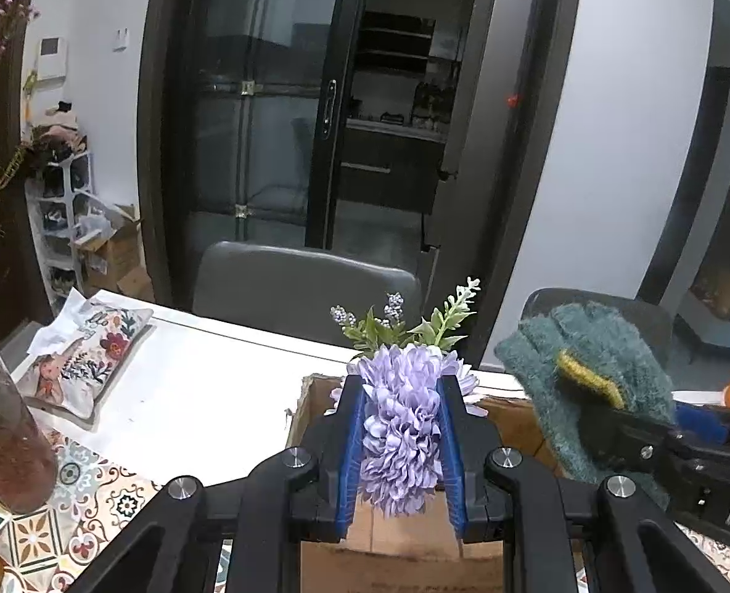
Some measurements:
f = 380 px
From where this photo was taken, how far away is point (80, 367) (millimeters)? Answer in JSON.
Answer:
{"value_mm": 374}
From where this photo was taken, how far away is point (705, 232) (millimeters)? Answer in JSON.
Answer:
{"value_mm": 1824}
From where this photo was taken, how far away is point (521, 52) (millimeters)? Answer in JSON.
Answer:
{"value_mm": 1125}
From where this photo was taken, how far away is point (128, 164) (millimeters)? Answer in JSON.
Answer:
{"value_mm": 1315}
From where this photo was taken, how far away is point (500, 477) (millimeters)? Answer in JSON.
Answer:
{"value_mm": 70}
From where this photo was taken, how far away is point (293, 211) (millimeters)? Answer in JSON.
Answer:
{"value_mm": 1480}
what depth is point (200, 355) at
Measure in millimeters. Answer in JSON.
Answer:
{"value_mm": 511}
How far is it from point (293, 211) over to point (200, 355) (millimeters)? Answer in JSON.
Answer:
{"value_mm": 1060}
